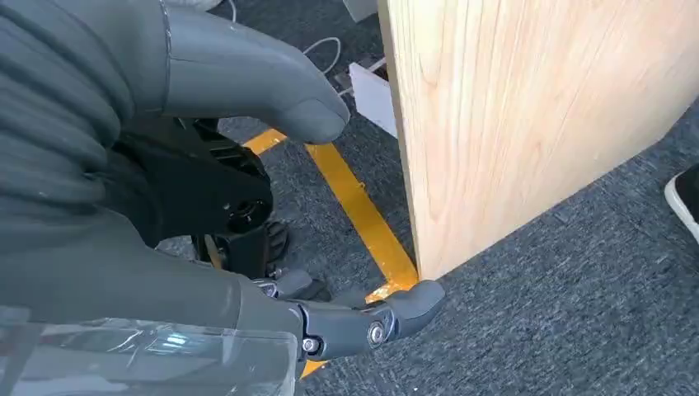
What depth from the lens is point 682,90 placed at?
570 mm

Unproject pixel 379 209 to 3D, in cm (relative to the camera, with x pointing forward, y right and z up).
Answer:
(79.1, 6.5, -1.9)

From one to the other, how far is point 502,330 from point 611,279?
21.9cm

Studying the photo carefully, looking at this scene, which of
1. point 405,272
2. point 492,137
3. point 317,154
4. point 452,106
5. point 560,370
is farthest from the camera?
point 317,154

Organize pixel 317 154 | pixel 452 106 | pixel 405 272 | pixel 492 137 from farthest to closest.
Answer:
pixel 317 154 → pixel 405 272 → pixel 492 137 → pixel 452 106

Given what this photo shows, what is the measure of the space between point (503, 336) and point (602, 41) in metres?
0.474

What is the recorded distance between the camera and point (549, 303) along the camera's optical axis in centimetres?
62.9

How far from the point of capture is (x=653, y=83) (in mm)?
489

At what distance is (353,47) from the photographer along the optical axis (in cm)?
107.2

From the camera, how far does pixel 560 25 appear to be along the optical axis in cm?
29.4

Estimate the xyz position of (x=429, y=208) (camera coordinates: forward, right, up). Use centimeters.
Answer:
(43.6, 9.7, -0.9)

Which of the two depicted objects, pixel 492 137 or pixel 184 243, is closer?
pixel 492 137

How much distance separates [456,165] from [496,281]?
0.369 metres

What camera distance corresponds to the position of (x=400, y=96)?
0.266m

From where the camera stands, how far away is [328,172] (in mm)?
862

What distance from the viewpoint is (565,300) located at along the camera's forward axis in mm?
626

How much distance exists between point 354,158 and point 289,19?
63.1 cm

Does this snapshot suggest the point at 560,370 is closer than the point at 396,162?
Yes

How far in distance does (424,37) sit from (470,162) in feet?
0.644

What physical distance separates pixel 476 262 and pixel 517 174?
24.9cm

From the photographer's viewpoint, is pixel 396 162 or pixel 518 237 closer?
pixel 518 237

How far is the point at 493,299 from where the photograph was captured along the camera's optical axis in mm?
647

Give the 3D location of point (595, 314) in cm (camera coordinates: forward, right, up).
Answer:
(60.8, 42.2, -19.6)
